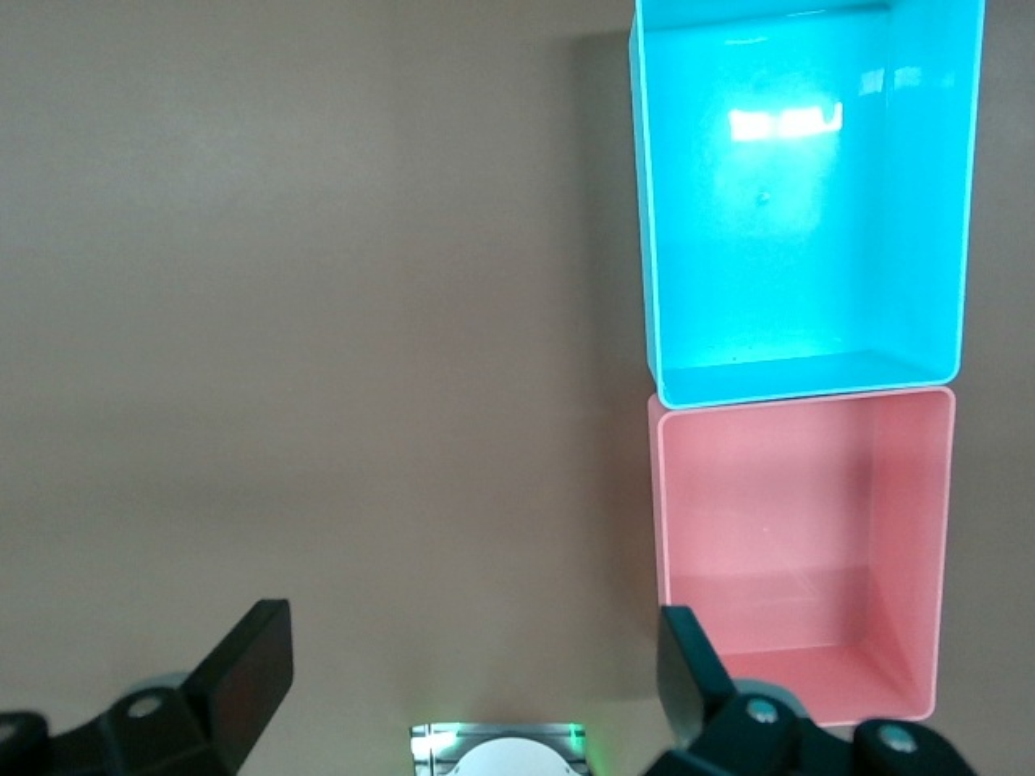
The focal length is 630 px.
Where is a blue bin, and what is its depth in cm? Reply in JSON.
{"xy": [806, 210], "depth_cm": 56.0}
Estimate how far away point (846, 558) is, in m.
0.639
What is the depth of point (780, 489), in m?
0.622
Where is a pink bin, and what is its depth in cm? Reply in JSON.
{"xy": [802, 548], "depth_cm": 63.6}
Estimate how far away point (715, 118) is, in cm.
54.4
